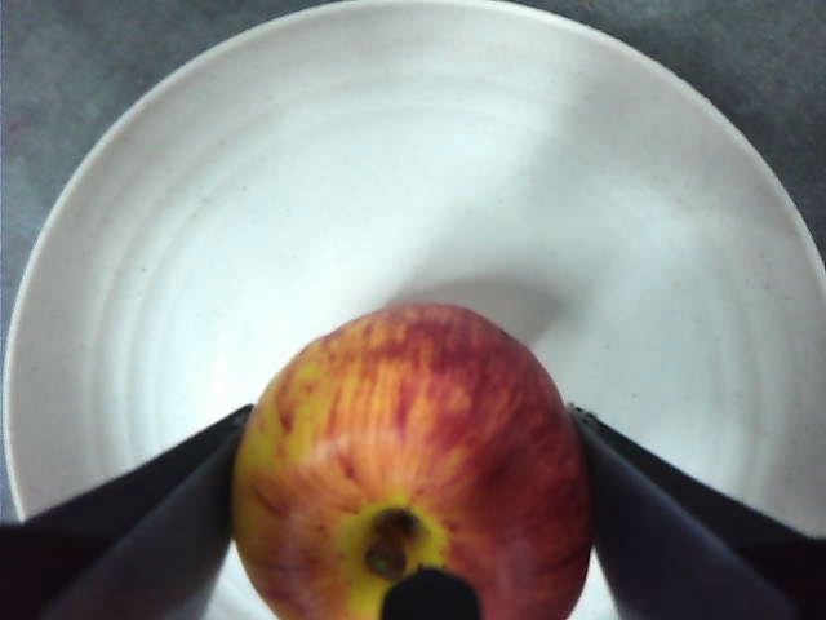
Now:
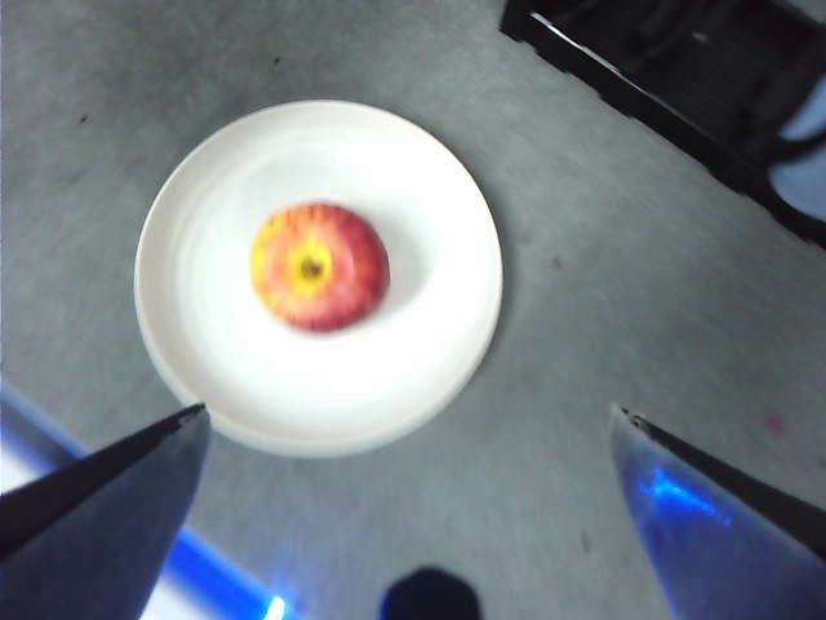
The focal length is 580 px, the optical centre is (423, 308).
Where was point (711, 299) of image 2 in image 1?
out of view
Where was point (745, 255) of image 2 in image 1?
out of view
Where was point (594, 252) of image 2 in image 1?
out of view
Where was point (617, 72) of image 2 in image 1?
out of view
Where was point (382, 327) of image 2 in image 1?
hidden
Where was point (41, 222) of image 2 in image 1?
out of view
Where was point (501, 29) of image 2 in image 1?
out of view
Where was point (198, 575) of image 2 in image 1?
on the gripper
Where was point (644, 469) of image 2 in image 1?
on the gripper
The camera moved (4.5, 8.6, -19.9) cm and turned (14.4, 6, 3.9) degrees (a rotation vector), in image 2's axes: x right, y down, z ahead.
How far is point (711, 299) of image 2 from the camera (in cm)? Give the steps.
Same point in image 1: out of view, so can't triangulate
Depth by eye ~ 35.3 cm
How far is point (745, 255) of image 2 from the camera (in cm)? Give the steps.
Same point in image 1: out of view, so can't triangulate
Depth by eye ~ 35.8 cm
